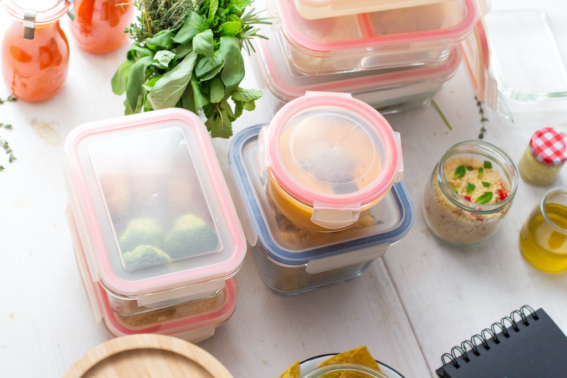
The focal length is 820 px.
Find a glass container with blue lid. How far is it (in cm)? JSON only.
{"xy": [304, 246], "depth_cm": 79.9}
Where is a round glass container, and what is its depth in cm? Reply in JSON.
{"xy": [329, 160], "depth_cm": 75.9}
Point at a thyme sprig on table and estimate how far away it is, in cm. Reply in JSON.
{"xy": [481, 118], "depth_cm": 99.0}
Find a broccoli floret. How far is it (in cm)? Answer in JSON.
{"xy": [190, 237], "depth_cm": 74.0}
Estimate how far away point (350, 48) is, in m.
0.85
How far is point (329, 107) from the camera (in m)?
0.79
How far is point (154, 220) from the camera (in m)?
0.74
